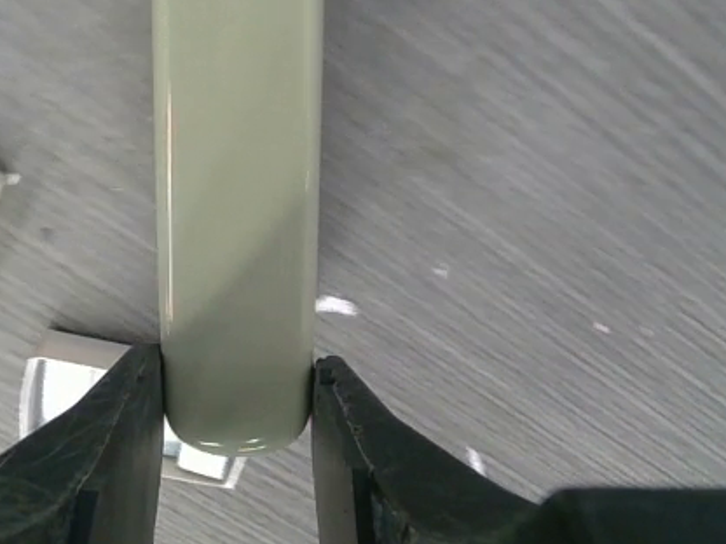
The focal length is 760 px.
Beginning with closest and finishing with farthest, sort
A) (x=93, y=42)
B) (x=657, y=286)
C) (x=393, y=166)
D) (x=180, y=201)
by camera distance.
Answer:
(x=180, y=201) → (x=93, y=42) → (x=393, y=166) → (x=657, y=286)

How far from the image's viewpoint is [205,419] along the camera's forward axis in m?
0.14

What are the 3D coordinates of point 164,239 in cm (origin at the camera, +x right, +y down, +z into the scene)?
(-3.5, -0.6, 12.8)

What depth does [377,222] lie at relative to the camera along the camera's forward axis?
18.1 centimetres

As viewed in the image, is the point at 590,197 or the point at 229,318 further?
the point at 590,197

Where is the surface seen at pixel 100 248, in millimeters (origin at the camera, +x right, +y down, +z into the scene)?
(-64, -6, 176)

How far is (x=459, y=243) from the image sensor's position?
0.19 metres

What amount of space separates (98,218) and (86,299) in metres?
0.02

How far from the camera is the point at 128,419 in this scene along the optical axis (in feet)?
0.33

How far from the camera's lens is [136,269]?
0.589ft

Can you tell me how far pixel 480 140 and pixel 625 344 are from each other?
69 mm

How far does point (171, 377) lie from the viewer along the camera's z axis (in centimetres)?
13.5

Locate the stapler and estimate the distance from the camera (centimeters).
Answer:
(238, 119), 12.3 centimeters

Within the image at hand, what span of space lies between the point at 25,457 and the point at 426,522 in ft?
0.16

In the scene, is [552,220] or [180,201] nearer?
[180,201]

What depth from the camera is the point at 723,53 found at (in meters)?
0.17

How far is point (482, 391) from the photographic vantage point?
0.677 feet

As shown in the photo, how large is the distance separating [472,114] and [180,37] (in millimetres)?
75
